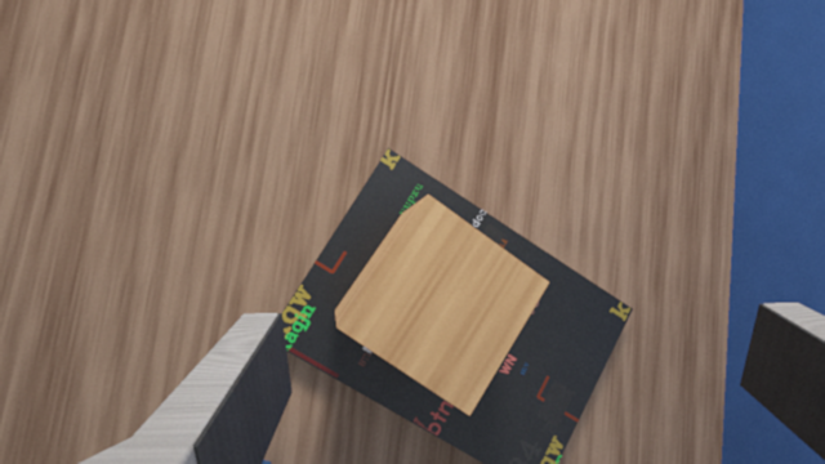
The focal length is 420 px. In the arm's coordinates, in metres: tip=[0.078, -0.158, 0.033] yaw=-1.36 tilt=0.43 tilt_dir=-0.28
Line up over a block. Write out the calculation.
Block: at (441, 303)
Going straight down, the gripper lands at: (441, 316)
Error right in the picture ≈ 0.000 m
Error up in the picture ≈ 0.005 m
Picture right, in the arm's axes = (cos(yaw), sin(yaw)) = (cos(-1.36), sin(-1.36)) = (0.209, -0.978)
Picture up, in the arm's axes = (-sin(yaw), cos(yaw)) = (0.978, 0.209)
Move = error right × picture right + error up × picture up = 0.000 × (0.209, -0.978) + 0.005 × (0.978, 0.209) = (0.005, 0.001) m
Goal = tip + move = (0.078, -0.158) + (0.005, 0.001) = (0.083, -0.157) m
Distance to move = √(0.005² + 0.001²) = 0.005 m
Lined up before moving (within 0.02 m)? 0.005 < 0.02, so yes
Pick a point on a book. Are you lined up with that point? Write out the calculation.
Book: at (531, 371)
Going straight down, the gripper lands at: (441, 316)
Error right in the picture ≈ 0.067 m
Error up in the picture ≈ -0.040 m
Picture right, in the arm's axes = (cos(yaw), sin(yaw)) = (cos(-1.36), sin(-1.36)) = (0.209, -0.978)
Picture up, in the arm's axes = (-sin(yaw), cos(yaw)) = (0.978, 0.209)
Move = error right × picture right + error up × picture up = 0.067 × (0.209, -0.978) + (-0.040) × (0.978, 0.209) = (-0.025, -0.074) m
Goal = tip + move = (0.078, -0.158) + (-0.025, -0.074) = (0.053, -0.232) m
Distance to move = √((-0.025)² + (-0.074)²) = 0.078 m
Lined up (within 0.02 m)? 0.078 ≥ 0.02, so no
